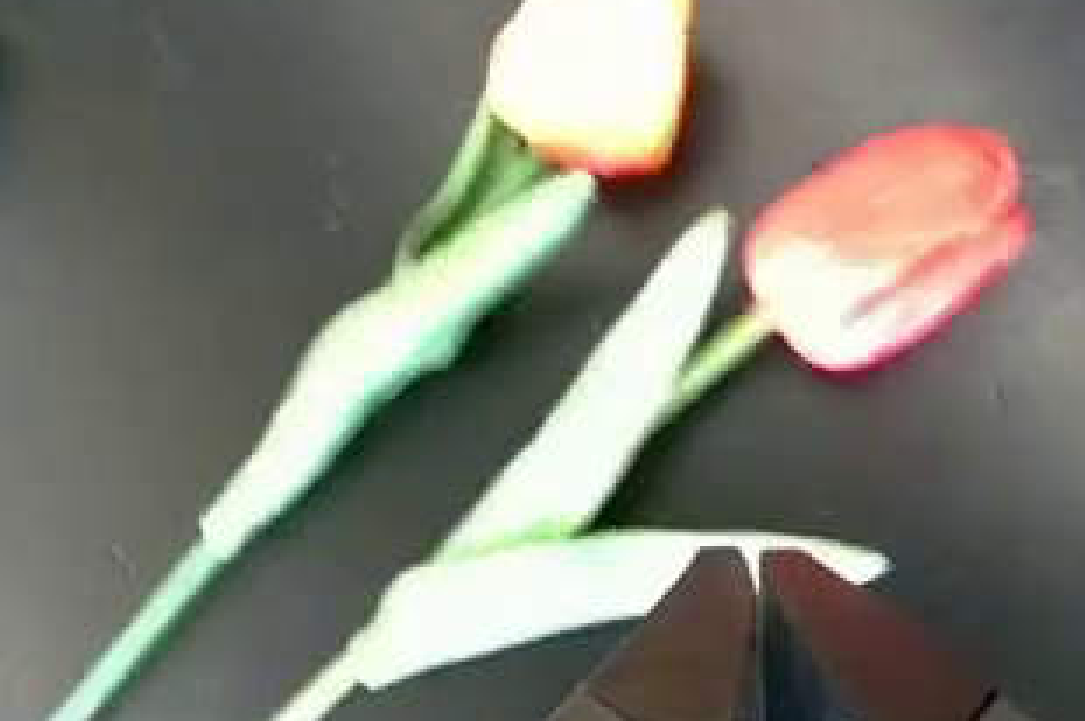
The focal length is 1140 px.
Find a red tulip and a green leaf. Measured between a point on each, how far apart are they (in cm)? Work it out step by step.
Red tulip: at (897, 229), depth ~ 17.7 cm
Green leaf: at (390, 337), depth ~ 20.4 cm
Gap across the image ~ 8.7 cm
Depth gap = 20.4 - 17.7 = 2.7 cm
Straight-line distance = sqrt(gap across the image**2 + depth gap**2) = sqrt(8.7**2 + 2.7**2) = 9.1 cm
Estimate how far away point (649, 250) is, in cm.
21.0
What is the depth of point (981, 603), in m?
0.194
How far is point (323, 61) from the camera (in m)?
0.226
